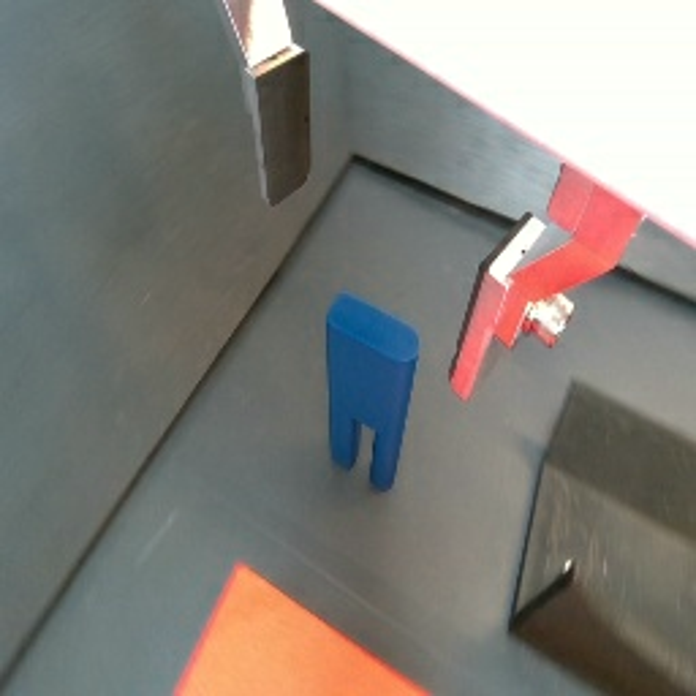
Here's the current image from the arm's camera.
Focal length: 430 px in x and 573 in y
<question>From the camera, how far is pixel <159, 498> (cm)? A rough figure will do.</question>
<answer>25 cm</answer>
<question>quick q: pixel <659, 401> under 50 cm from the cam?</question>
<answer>yes</answer>
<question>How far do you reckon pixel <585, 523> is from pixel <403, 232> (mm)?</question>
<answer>203 mm</answer>
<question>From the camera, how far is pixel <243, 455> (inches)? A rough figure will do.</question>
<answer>10 in</answer>
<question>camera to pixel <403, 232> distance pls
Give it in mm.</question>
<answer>349 mm</answer>
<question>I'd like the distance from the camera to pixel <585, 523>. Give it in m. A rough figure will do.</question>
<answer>0.23 m</answer>
